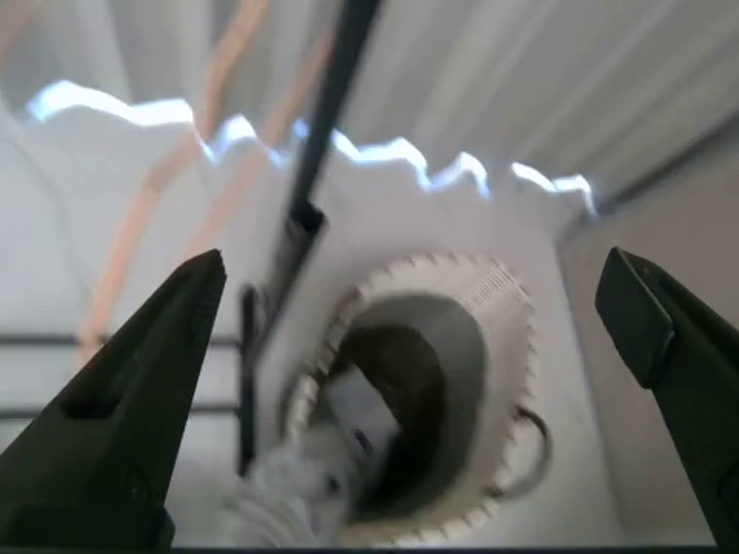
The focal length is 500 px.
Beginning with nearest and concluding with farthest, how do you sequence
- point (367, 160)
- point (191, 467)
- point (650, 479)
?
point (191, 467)
point (650, 479)
point (367, 160)

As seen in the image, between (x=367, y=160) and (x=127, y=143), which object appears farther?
(x=367, y=160)

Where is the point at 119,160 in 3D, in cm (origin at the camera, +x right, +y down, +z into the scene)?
(-59.2, -27.6, 118.1)

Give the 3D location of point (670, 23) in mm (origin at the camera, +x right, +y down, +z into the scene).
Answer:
(610, -513, 990)

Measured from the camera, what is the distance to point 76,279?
106.0cm

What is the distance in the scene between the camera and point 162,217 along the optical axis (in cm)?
116.4

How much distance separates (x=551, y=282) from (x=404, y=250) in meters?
0.46

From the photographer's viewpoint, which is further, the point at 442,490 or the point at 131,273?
the point at 131,273

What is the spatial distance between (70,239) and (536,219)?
123.9cm

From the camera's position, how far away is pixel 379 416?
1.09m

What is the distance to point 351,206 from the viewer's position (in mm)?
1330

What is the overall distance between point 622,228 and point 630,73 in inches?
15.32

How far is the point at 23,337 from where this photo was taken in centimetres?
98.8

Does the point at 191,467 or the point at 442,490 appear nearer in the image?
the point at 442,490

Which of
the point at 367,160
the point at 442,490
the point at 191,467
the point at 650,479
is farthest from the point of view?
the point at 367,160

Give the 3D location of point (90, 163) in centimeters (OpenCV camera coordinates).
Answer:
(-64.9, -26.3, 115.7)

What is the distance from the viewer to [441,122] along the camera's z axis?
1.26m

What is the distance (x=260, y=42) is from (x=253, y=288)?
20.51 inches

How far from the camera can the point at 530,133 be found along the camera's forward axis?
126.7 centimetres

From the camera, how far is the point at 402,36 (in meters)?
1.01

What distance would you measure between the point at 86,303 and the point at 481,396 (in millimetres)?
826

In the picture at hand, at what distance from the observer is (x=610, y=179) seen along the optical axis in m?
1.53

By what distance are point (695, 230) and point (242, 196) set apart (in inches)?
42.01
